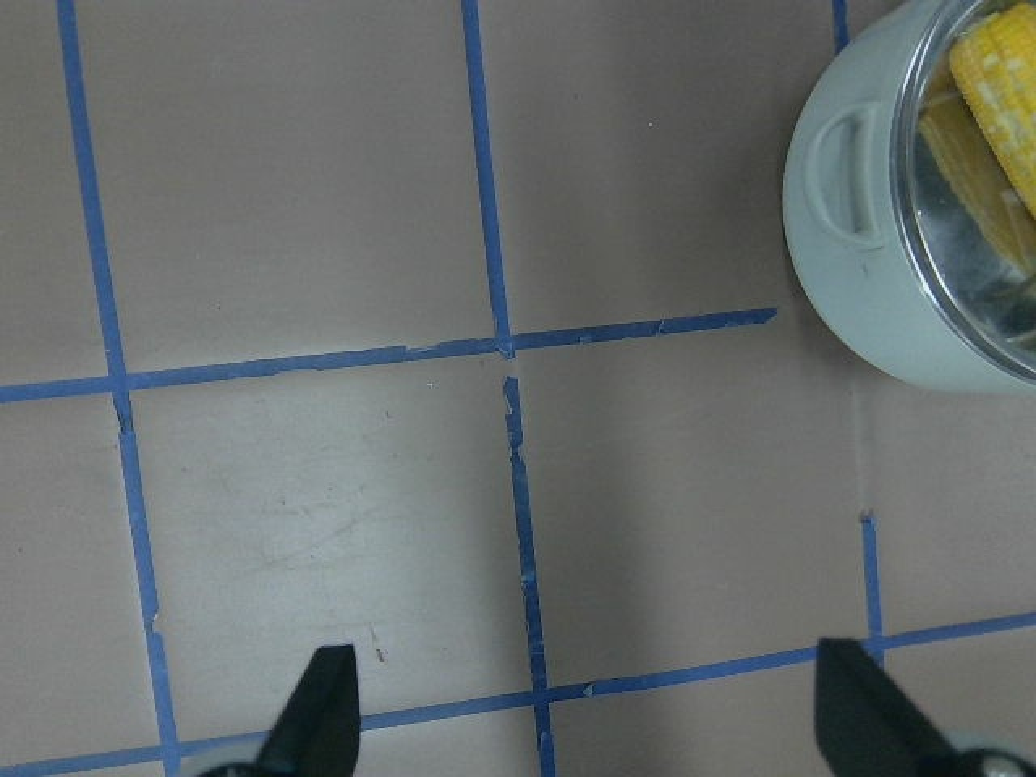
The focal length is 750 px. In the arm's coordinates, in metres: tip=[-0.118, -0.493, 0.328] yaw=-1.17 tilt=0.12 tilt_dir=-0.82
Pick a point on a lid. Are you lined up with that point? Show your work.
Lid: pixel (959, 161)
Where the gripper would land: (486, 446)
Error right in the image ≈ 0.296 m
Error up in the image ≈ 0.178 m
Image right, in the arm's axes = (cos(yaw), sin(yaw)) = (cos(-1.17), sin(-1.17)) = (0.390, -0.921)
Image up, in the arm's axes = (-sin(yaw), cos(yaw)) = (0.921, 0.390)
Move = error right · image right + error up · image up = 0.296 · (0.390, -0.921) + 0.178 · (0.921, 0.390) = (0.279, -0.203) m
Target = tip + move = (-0.118, -0.493) + (0.279, -0.203) = (0.161, -0.696) m
Length of the move = √(0.279² + (-0.203)²) = 0.345 m
Lined up (within 0.02 m)? 0.345 ≥ 0.02, so no
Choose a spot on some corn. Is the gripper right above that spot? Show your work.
Corn: pixel (994, 55)
Where the gripper would land: (486, 446)
Error right in the image ≈ 0.281 m
Error up in the image ≈ 0.224 m
Image right, in the arm's axes = (cos(yaw), sin(yaw)) = (cos(-1.17), sin(-1.17)) = (0.390, -0.921)
Image up, in the arm's axes = (-sin(yaw), cos(yaw)) = (0.921, 0.390)
Move = error right · image right + error up · image up = 0.281 · (0.390, -0.921) + 0.224 · (0.921, 0.390) = (0.316, -0.171) m
Target = tip + move = (-0.118, -0.493) + (0.316, -0.171) = (0.198, -0.664) m
Length of the move = √(0.316² + (-0.171)²) = 0.359 m
Lined up (within 0.02 m)? 0.359 ≥ 0.02, so no
